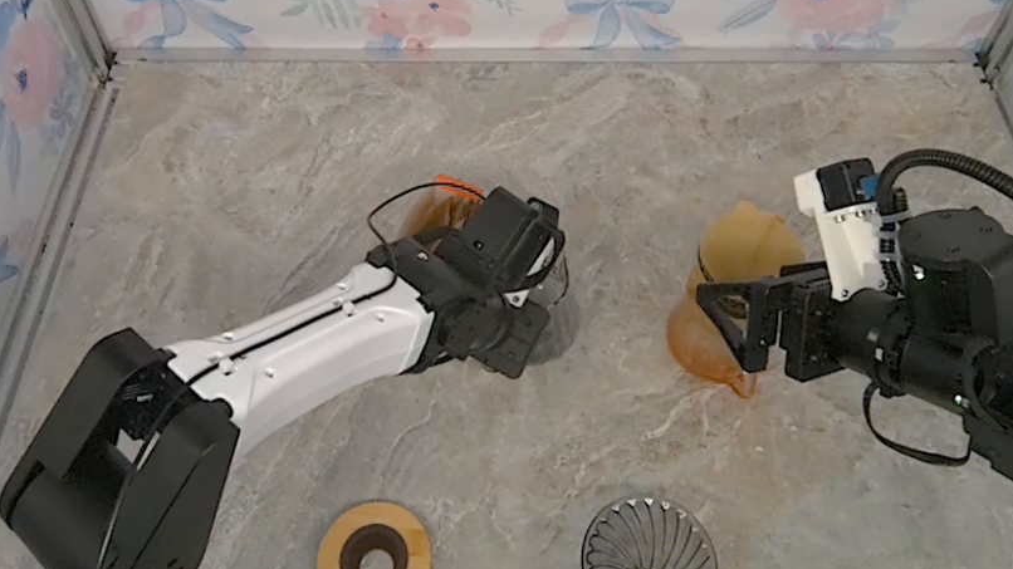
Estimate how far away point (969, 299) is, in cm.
52.9
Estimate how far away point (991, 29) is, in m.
1.257
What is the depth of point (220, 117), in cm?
118.4
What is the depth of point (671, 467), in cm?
89.6
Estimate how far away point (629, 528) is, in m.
0.801
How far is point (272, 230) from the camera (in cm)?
106.8
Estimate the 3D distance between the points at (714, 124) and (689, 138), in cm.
4.0
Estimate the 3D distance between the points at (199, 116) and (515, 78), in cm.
40.6
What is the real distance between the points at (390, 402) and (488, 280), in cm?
30.5
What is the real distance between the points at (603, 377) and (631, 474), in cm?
10.1
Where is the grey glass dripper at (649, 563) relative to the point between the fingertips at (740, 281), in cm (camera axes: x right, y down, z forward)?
-5.8, 25.6, 8.2
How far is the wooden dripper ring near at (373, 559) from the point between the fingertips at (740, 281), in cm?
41.2
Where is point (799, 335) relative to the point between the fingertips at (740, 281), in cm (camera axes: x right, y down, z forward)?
1.1, 2.1, -10.8
